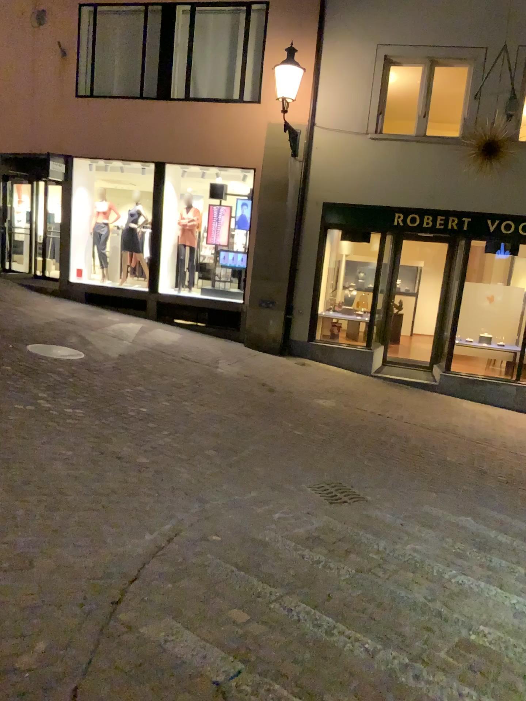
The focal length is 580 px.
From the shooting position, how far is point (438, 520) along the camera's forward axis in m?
4.53

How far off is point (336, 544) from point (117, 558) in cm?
141

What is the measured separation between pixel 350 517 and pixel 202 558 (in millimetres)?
1490

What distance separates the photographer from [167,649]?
86.7 inches

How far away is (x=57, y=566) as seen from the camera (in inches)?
107

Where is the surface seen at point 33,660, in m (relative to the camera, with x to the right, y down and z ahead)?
(-0.81, 1.12, 2.06)

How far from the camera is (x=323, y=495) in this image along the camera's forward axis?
4.63 m

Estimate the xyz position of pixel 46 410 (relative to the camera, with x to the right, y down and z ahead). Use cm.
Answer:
(-184, 58, 497)

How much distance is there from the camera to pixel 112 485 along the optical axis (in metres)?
3.89

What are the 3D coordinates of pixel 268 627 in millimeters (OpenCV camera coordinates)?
(28, 1212, 2488)

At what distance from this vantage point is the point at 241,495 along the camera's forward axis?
4.27 metres

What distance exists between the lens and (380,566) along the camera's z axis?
3412 mm

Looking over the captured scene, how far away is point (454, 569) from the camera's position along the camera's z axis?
11.8 feet

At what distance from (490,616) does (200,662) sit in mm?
1671

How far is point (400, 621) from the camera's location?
2.76m
